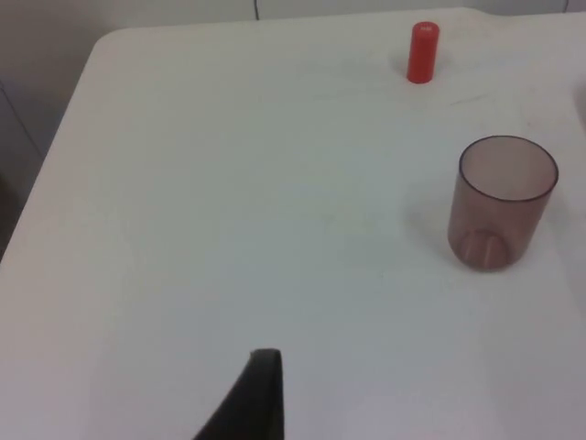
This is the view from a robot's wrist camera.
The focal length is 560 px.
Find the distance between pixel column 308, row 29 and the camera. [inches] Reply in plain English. I'd say 28.7 in.
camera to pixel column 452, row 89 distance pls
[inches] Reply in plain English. Close to 24.7 in.
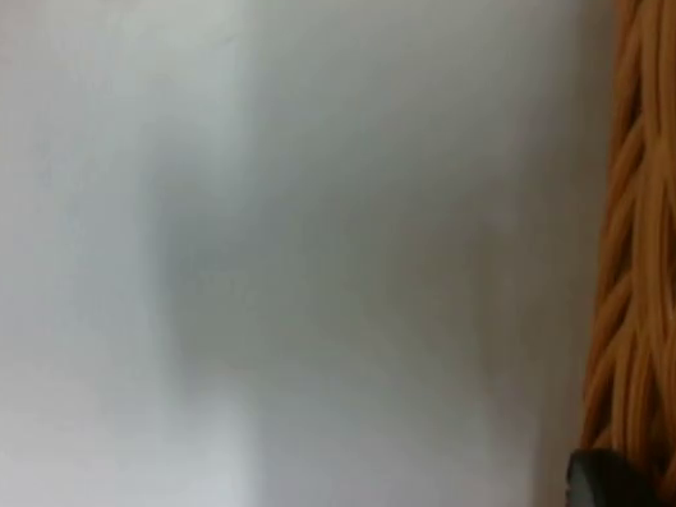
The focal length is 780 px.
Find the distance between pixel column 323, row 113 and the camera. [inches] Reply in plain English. I'd say 5.2 in.
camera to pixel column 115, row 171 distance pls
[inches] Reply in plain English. Close to 4.9 in.
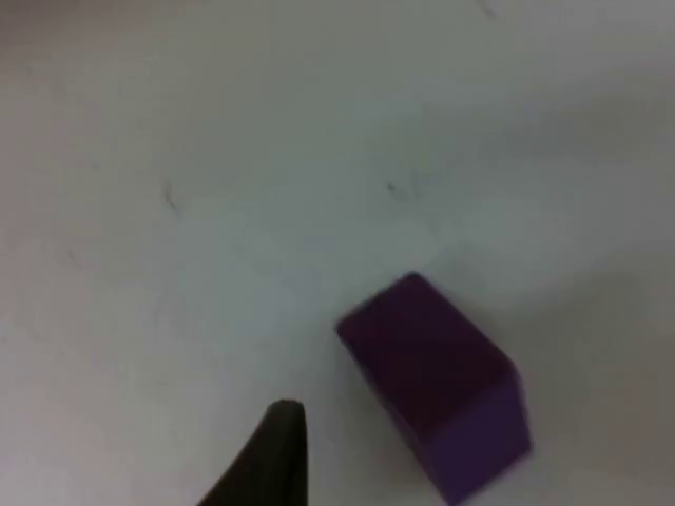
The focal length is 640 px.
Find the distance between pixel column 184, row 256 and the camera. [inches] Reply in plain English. I'd say 6.7 in.
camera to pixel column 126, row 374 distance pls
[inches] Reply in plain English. Close to 6.5 in.
